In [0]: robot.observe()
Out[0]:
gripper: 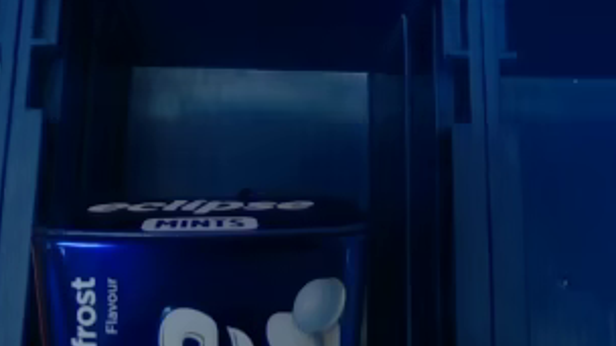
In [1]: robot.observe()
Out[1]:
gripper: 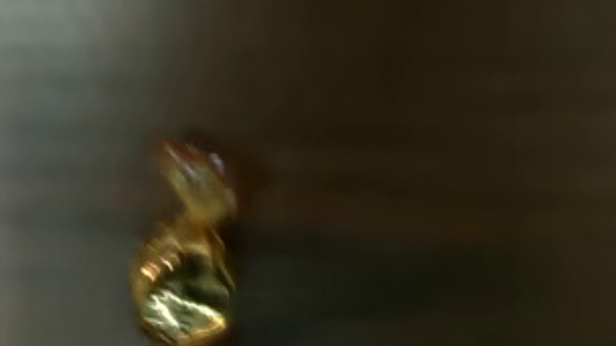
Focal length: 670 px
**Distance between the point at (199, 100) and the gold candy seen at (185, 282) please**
4 centimeters

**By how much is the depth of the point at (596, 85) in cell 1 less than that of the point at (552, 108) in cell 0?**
10 centimeters

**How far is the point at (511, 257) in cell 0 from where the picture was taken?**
14 centimeters

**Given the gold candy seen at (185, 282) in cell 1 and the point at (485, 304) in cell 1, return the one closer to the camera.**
the gold candy seen at (185, 282) in cell 1

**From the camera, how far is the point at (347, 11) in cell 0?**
18 centimeters

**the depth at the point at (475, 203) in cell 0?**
14 centimeters

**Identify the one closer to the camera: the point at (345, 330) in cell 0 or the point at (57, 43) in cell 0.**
the point at (345, 330) in cell 0

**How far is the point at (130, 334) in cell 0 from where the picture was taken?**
7 centimeters

